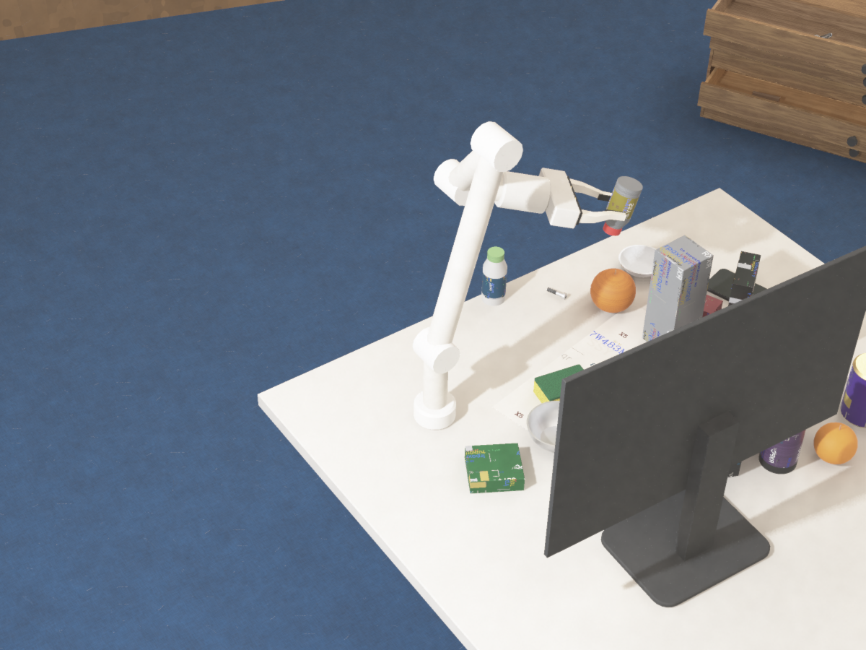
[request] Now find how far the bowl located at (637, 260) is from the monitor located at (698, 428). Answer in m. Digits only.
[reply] 0.76
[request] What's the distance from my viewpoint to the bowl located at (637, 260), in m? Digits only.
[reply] 2.78
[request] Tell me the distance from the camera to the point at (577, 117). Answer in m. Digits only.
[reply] 4.22
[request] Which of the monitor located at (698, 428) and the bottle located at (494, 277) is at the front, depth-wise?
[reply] monitor
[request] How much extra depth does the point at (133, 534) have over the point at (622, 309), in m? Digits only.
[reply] 0.40
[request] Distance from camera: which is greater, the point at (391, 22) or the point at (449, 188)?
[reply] point at (391, 22)
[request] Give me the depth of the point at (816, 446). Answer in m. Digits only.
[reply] 2.39
